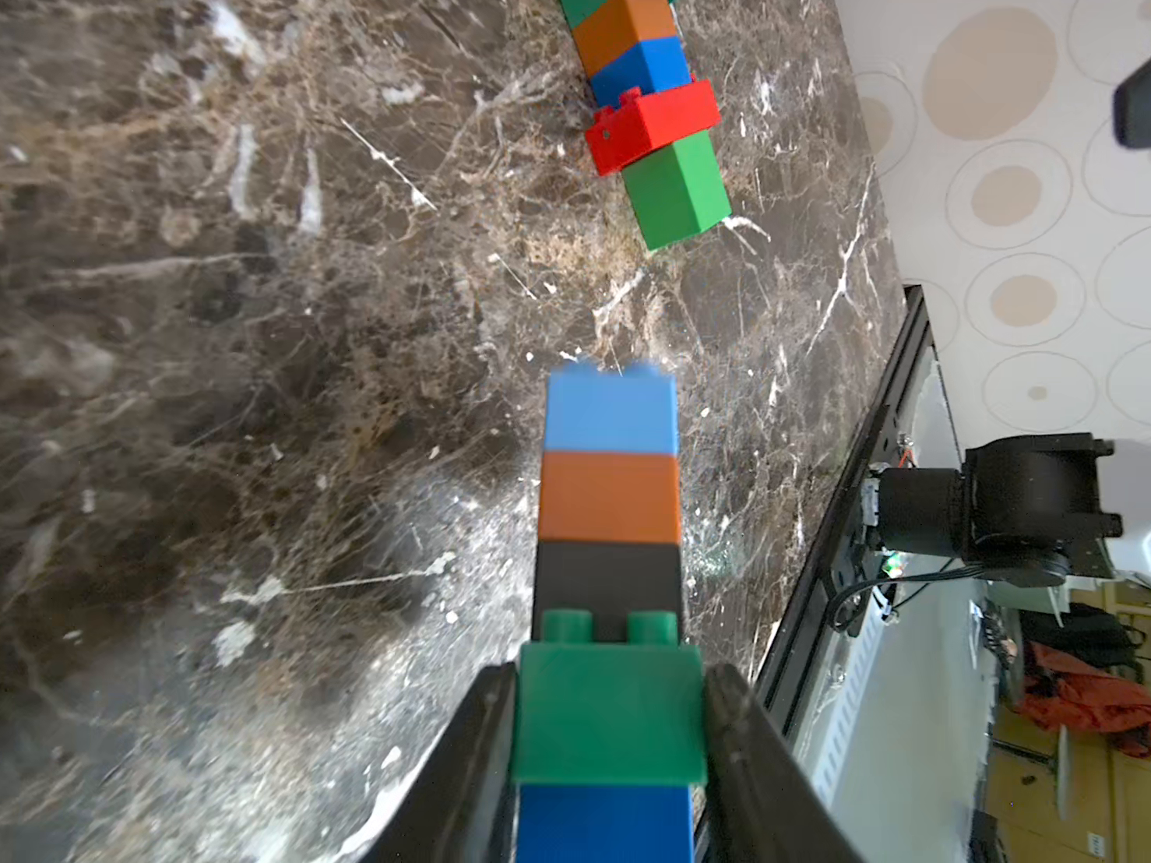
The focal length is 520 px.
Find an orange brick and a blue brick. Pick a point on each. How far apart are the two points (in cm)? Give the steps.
Orange brick: pixel (636, 17), depth ≈ 21.6 cm
Blue brick: pixel (579, 822), depth ≈ 8.7 cm
Difference across the image ≈ 21.3 cm
Depth difference = 21.6 − 8.7 = 12.9 cm
Distance = √(difference across the image² + depth difference²) = √(21.3² + 12.9²) = 24.9 cm
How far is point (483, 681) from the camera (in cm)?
8.9
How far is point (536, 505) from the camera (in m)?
0.20
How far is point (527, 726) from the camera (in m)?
0.09
